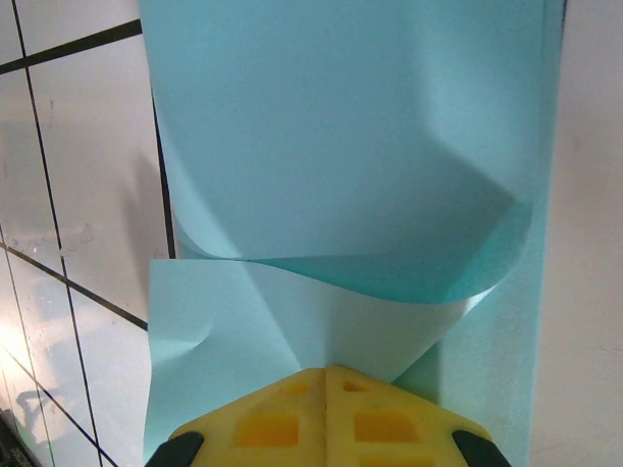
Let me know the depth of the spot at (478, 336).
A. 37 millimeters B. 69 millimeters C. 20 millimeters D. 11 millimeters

B

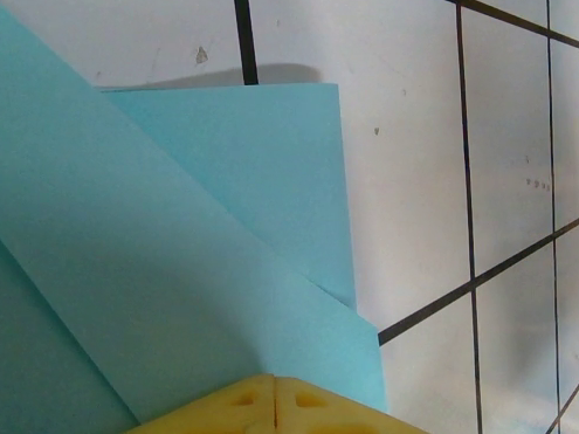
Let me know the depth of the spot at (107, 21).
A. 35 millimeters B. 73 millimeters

B

